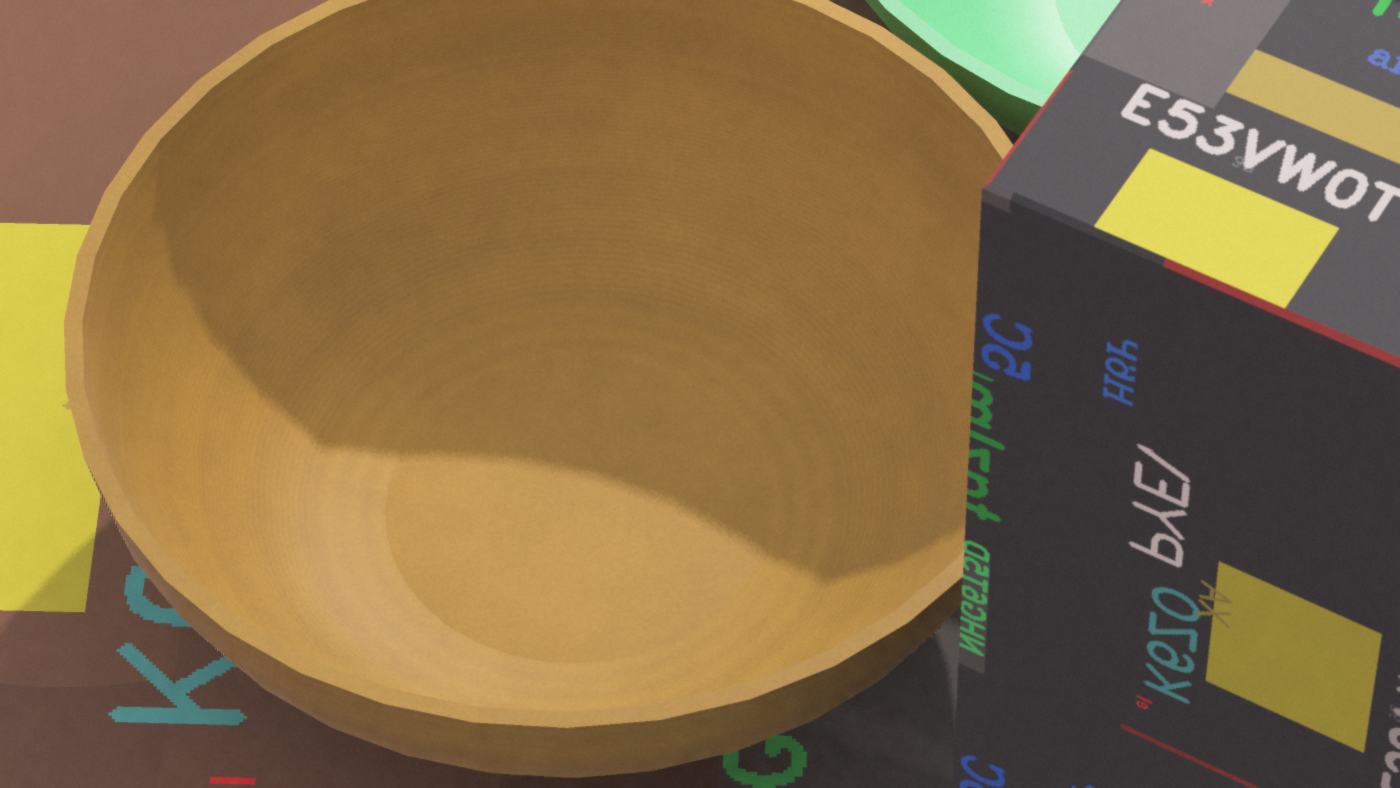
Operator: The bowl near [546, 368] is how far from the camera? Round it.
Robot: 93 cm.
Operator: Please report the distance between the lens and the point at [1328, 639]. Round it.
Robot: 70 cm.
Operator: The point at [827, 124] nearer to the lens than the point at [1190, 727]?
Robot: No.
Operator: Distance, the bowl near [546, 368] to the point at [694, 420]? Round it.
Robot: 3 cm.
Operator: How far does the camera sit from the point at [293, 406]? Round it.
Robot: 92 cm.
